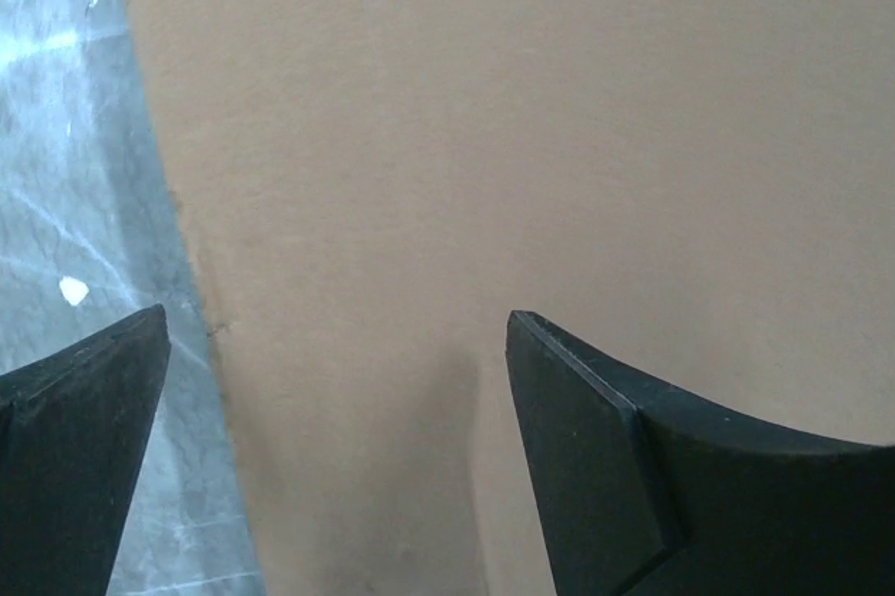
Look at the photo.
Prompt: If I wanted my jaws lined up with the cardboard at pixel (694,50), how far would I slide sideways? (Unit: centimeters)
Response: Right by 10cm

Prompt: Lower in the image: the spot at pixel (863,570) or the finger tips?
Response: The spot at pixel (863,570)

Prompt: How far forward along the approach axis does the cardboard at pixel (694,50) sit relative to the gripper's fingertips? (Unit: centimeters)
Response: ~7cm

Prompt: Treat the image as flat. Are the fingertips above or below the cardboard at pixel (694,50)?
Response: Below

